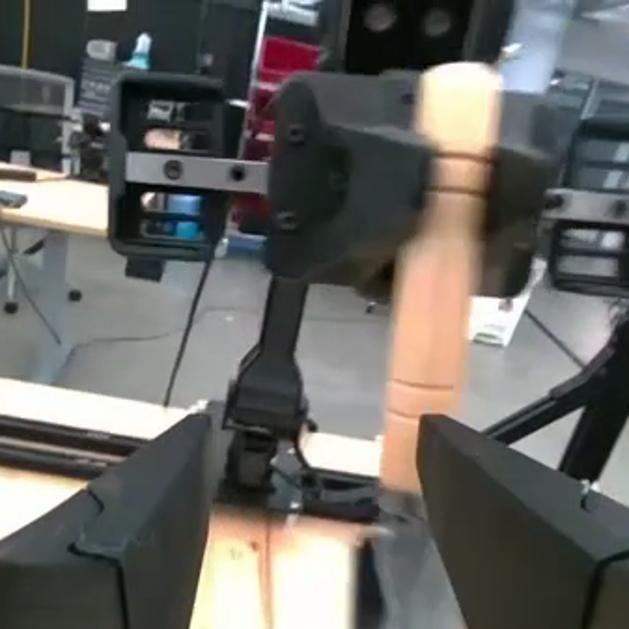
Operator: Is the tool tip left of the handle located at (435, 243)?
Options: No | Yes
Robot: Yes
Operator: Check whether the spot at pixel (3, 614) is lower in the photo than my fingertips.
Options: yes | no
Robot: yes
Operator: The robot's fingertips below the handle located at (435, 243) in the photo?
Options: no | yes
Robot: yes
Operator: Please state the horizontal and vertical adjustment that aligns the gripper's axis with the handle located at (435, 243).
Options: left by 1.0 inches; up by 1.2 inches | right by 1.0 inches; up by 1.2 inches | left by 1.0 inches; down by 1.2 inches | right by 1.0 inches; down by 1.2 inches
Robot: right by 1.0 inches; up by 1.2 inches
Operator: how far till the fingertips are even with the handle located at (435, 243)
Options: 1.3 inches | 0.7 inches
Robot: 1.3 inches
